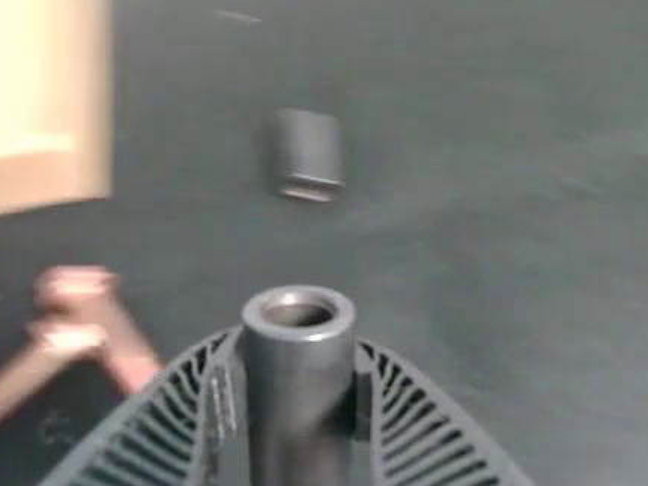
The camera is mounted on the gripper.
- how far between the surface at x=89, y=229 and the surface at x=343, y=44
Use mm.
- I get 146 mm.
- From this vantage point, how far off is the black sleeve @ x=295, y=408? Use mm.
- I'd say 119 mm.
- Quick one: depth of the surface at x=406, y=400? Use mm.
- 110 mm or so.
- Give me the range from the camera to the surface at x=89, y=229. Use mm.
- The surface at x=89, y=229 sits about 292 mm away.
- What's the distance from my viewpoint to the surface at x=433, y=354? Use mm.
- It's roughly 261 mm from the lens.
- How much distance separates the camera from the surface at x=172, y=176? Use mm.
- 301 mm or so.
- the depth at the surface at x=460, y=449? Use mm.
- 97 mm or so.
